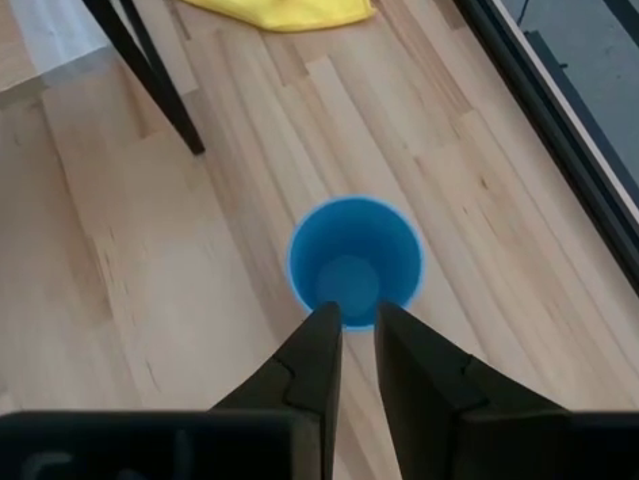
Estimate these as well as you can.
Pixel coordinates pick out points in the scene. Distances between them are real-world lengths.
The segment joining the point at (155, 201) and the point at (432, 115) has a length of 250 mm.
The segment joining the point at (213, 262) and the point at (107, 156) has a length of 135 mm.
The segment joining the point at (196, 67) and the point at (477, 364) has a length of 399 mm.
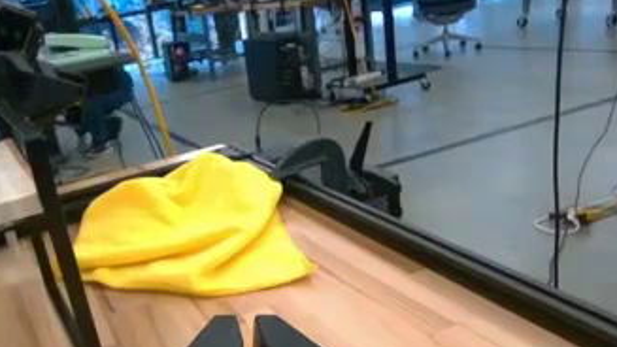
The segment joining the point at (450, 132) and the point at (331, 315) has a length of 3488 mm.
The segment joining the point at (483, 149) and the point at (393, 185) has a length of 2466 mm.
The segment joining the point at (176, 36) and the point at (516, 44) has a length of 2892 mm.
